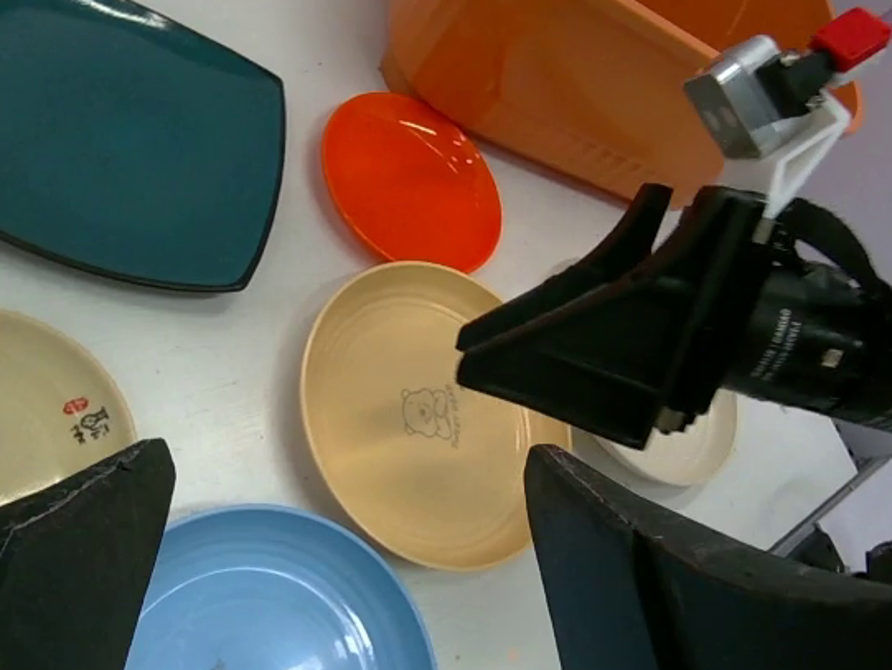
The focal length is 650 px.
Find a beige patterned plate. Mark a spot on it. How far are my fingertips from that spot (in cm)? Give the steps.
Where the fingertips would meet: at (345, 457), depth ≈ 14.9 cm
Beige patterned plate: at (419, 452), depth ≈ 40.6 cm
Forward = object depth − fingertip depth = 40.6 − 14.9 = 25.7 cm
Right of the fingertips ≈ 3.7 cm
Down from the fingertips ≈ 2.6 cm
Distance = √(forward² + right² + down²) = √(25.7² + 3.7² + 2.6²) = 26.1 cm
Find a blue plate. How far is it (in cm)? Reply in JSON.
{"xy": [96, 134], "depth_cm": 36.2}
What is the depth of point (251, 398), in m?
0.37
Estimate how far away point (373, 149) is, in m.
0.46
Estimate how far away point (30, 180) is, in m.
0.33
